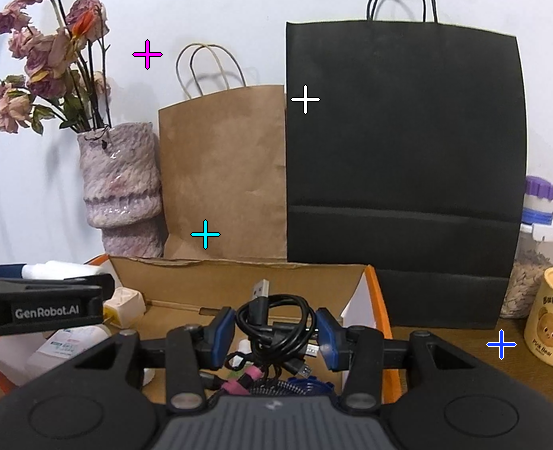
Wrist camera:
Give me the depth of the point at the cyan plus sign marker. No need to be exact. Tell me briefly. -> The point at the cyan plus sign marker sits about 395 mm away.
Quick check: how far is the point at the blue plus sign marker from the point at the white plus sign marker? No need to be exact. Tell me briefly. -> It comes to 334 mm.
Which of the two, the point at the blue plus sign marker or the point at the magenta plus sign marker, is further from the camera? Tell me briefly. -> The point at the magenta plus sign marker is further away.
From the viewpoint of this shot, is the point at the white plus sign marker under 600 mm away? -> Yes
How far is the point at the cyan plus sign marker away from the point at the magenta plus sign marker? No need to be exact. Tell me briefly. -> 340 mm
